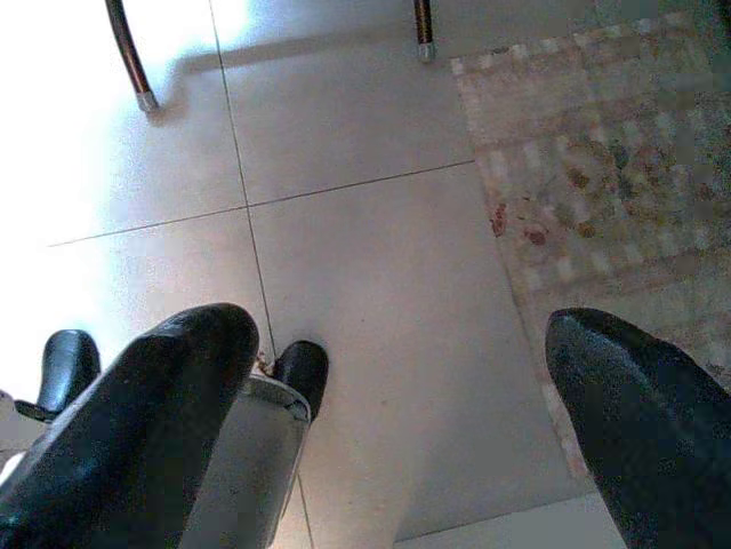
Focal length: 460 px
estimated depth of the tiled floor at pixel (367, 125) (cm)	68.5
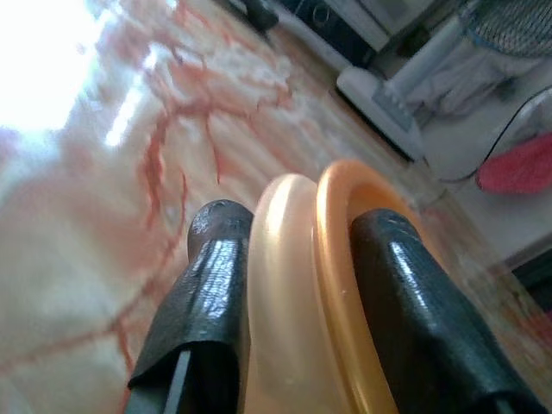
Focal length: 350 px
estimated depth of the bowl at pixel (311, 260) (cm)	7.8
